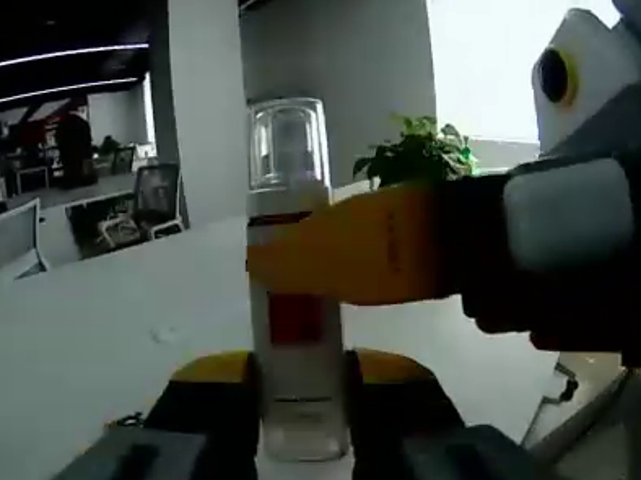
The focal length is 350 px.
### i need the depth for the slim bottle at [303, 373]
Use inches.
4.1 in.

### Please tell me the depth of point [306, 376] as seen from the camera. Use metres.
0.104 m.

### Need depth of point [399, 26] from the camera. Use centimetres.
234.7 cm.

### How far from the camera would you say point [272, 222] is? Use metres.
0.090 m.

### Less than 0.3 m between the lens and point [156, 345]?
No.

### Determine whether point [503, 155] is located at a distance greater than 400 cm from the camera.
No.

